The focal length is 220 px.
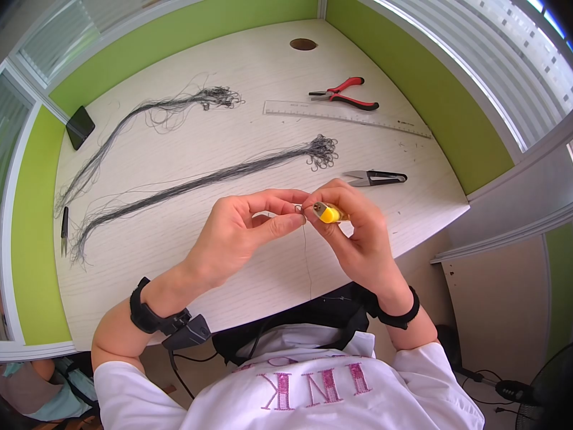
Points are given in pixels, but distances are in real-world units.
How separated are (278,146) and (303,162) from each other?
0.044 meters

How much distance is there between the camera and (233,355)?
38.9 centimetres

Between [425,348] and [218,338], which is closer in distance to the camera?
[425,348]

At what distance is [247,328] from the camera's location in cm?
41.4

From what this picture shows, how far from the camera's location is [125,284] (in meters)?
0.253

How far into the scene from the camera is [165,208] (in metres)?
0.288

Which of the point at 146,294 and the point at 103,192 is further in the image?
the point at 103,192

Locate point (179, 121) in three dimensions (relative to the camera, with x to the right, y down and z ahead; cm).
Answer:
(-18.5, -16.2, 32.5)

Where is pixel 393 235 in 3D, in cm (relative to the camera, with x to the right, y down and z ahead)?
(15.0, 2.9, 28.4)

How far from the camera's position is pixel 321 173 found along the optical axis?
0.302m

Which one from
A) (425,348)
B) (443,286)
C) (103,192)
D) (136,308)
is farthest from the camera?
(443,286)

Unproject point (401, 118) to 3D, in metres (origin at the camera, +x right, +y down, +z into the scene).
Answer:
(0.210, -0.172, 0.330)

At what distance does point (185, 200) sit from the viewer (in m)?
0.291

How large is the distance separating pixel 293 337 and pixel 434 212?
326 millimetres

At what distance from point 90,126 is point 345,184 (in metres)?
0.554

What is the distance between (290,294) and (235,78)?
14.99 inches

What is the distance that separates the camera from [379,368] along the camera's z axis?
0.689ft

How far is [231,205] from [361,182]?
19.1 centimetres

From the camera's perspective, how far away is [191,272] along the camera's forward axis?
17.4 cm

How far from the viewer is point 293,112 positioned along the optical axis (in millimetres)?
329

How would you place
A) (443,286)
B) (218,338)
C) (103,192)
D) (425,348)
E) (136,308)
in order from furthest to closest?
(443,286)
(218,338)
(103,192)
(425,348)
(136,308)

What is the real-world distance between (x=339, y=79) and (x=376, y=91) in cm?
7.6
